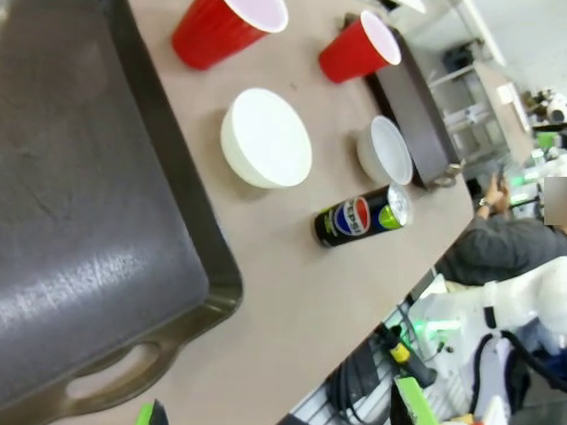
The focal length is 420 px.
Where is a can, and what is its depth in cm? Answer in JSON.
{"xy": [381, 210], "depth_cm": 43.0}
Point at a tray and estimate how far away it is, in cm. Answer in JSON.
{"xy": [59, 239], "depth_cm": 30.1}
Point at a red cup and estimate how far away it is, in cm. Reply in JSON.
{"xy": [240, 8], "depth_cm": 36.5}
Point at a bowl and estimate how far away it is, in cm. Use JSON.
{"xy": [383, 153], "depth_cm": 61.3}
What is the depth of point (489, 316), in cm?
82.6
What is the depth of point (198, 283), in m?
0.384
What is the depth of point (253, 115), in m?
0.425
